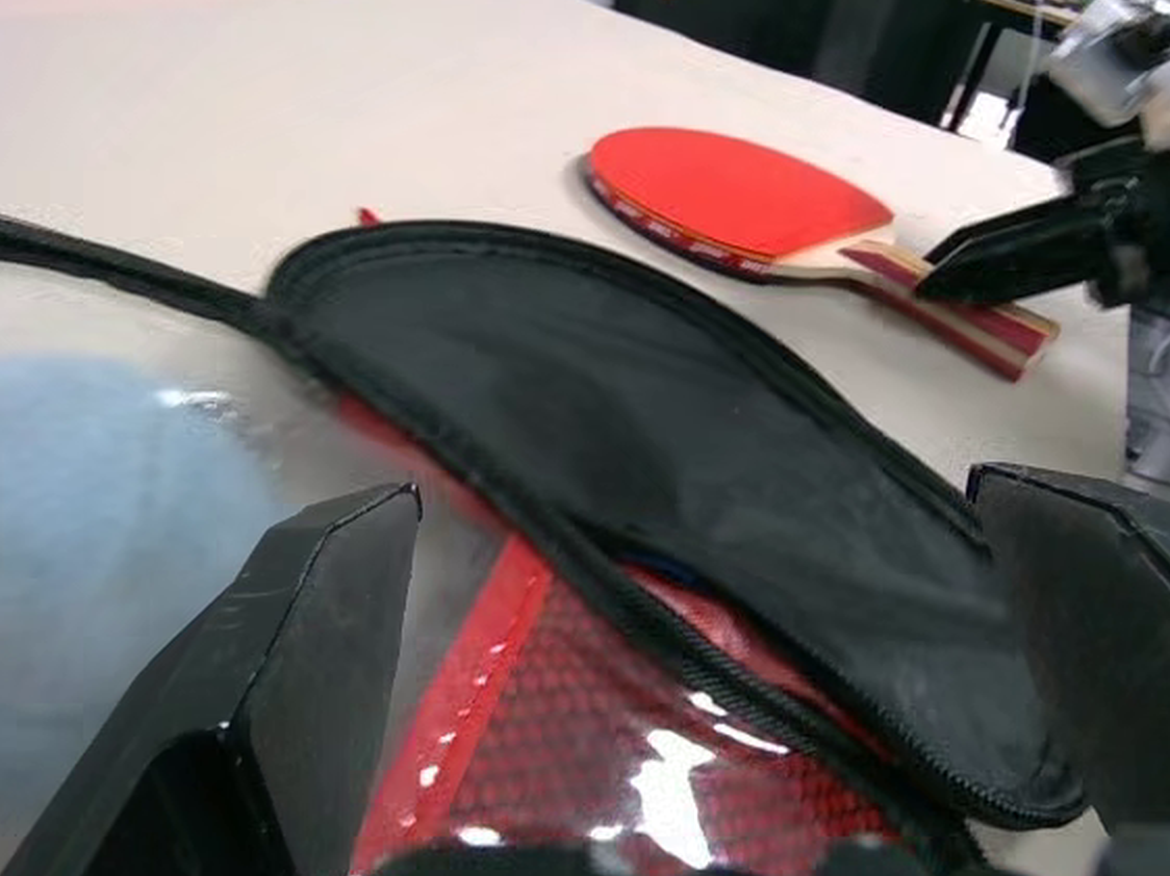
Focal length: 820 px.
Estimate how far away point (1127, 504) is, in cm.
7.7
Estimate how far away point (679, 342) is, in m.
0.293
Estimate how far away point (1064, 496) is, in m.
0.084
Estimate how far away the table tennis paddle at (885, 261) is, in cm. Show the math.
Physical span ~ 23.0 cm
Edges: (590, 152), (1056, 325)
Span in the image = sqrt((1056 - 590)**2 + (325 - 152)**2) = 497 px
Distance from the camera = focal length * physical span / span in the image = 820 * 23.0 / 497 = 37.9 cm
